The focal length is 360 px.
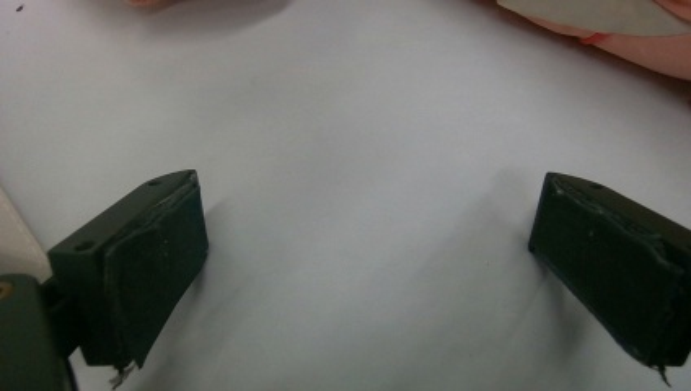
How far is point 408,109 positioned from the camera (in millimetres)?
117

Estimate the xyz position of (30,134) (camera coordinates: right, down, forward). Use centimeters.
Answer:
(-9.8, -1.9, 10.9)

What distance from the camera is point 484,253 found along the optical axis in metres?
0.098

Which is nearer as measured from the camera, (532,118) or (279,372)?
(279,372)

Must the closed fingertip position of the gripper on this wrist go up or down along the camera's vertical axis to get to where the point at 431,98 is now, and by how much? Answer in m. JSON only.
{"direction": "up", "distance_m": 0.035}

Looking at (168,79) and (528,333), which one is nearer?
(528,333)

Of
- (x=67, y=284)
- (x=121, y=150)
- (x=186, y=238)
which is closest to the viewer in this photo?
(x=67, y=284)

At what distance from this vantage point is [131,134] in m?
0.110

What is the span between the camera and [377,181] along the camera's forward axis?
0.106m

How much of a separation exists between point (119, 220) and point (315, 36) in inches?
3.77

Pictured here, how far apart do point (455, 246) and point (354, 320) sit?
0.034 metres

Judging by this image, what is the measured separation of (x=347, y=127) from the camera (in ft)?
0.371

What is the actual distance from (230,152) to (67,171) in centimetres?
4.8

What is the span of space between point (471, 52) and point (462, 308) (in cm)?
9.1

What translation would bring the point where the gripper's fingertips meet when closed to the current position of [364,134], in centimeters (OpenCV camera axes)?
(-0.4, -2.1, 0.1)

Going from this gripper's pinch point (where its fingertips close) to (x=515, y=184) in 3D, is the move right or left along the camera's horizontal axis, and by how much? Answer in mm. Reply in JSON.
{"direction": "right", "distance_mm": 42}

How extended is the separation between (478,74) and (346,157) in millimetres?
58

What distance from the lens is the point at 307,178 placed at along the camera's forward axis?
0.346 ft

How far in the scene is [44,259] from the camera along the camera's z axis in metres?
0.087

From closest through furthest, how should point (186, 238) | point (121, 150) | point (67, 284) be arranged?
point (67, 284) → point (186, 238) → point (121, 150)

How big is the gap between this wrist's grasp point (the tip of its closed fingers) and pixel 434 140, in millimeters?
27

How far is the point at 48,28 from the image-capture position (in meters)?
0.127

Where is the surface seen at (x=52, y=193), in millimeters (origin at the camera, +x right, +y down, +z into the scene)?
(-85, -1, 101)

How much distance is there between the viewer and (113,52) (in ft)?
0.405

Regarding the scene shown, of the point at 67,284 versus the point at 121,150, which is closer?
the point at 67,284

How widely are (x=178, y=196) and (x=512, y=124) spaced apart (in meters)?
0.102

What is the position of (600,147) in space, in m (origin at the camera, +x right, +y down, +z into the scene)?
(0.082, -0.016, 0.113)
